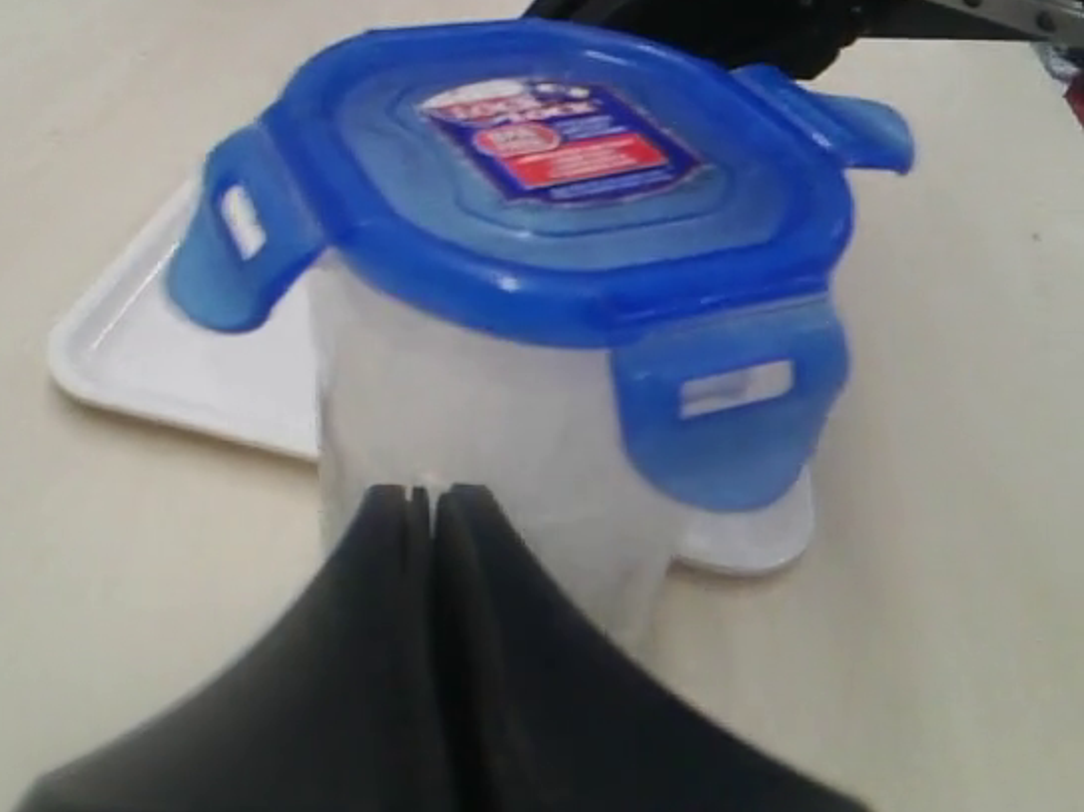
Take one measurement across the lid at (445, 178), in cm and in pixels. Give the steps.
Actual span ≈ 8.8 cm
Edges: (209, 167), (849, 197)
Span in the image = √((849 − 209)² + (197 − 167)²) = 641 px
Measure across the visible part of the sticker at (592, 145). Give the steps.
Actual span ≈ 3.7 cm
Edges: (439, 130), (694, 155)
Span in the image = √((694 − 439)² + (155 − 130)²) = 256 px
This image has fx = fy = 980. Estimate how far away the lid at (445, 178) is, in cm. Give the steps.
Depth = focal length × actual span / span in the image = 980 × 8.8 / 641 = 13.5 cm
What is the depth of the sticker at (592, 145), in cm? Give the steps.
Depth = focal length × actual span / span in the image = 980 × 3.7 / 256 = 14.2 cm
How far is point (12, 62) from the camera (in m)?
0.498
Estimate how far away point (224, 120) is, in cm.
47.5
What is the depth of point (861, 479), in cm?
33.3
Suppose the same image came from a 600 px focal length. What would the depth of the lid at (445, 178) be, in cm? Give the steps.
Depth = focal length × actual span / span in the image = 600 × 8.8 / 641 = 8.2 cm
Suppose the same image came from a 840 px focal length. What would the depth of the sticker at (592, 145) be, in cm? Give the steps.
Depth = focal length × actual span / span in the image = 840 × 3.7 / 256 = 12.1 cm
